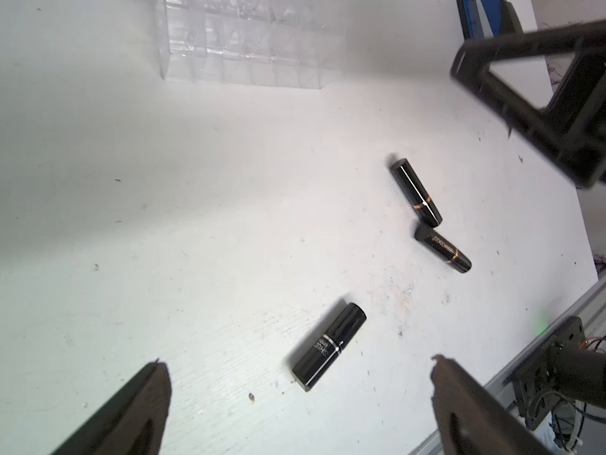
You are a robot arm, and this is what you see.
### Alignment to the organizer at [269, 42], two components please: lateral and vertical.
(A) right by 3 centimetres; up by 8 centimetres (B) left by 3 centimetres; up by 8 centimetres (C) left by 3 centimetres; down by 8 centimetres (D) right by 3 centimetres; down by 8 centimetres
(B)

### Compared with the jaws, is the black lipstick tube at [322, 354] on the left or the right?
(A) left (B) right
(B)

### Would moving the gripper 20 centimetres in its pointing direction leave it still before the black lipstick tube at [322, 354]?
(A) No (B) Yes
(A)

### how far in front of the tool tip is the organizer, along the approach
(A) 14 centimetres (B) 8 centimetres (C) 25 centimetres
(C)

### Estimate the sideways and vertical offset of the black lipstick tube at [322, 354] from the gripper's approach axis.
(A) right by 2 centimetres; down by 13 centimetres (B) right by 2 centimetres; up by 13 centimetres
(A)

